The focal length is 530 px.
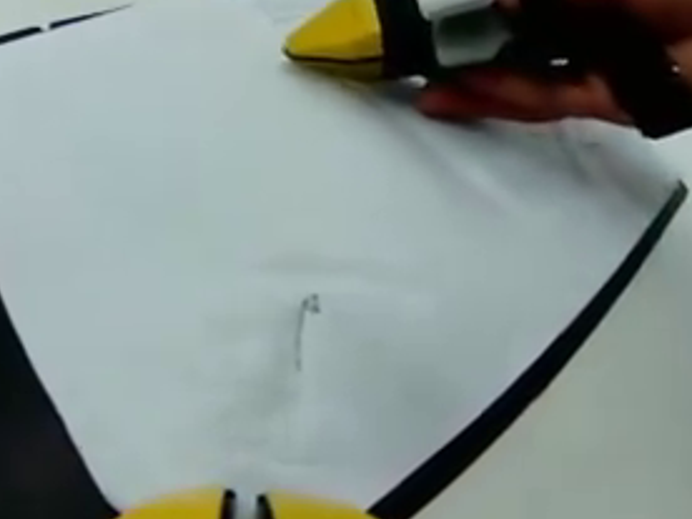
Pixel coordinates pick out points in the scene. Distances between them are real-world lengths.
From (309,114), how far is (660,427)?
0.205 meters

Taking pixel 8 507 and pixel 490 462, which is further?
pixel 490 462

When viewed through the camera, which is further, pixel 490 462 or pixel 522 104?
pixel 522 104

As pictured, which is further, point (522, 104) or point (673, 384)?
point (522, 104)

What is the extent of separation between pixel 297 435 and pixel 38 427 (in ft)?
0.230

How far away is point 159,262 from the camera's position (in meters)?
0.163

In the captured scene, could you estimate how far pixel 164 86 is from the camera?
23.3 cm

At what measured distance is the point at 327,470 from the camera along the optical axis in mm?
131

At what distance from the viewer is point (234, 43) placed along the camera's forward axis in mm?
274

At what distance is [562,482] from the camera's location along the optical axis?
0.493 ft

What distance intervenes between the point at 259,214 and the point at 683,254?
24.1cm

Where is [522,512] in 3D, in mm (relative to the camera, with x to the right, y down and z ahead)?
(56, 75, 140)

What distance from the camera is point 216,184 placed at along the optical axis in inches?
7.65

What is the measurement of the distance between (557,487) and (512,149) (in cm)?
17.0

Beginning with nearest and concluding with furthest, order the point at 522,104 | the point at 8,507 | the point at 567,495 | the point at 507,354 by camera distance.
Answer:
the point at 8,507 → the point at 567,495 → the point at 507,354 → the point at 522,104

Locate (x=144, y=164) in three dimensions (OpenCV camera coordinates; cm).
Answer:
(-7.8, -3.7, 19.3)

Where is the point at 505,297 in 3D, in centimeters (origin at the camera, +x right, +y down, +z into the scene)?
(5.9, 1.4, 18.7)

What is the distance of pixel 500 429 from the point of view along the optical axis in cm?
15.8

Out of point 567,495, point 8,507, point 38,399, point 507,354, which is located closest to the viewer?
point 8,507

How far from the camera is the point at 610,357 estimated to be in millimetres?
193

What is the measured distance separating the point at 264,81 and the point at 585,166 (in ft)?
0.590

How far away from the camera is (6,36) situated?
24.9cm

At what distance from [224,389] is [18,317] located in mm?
67
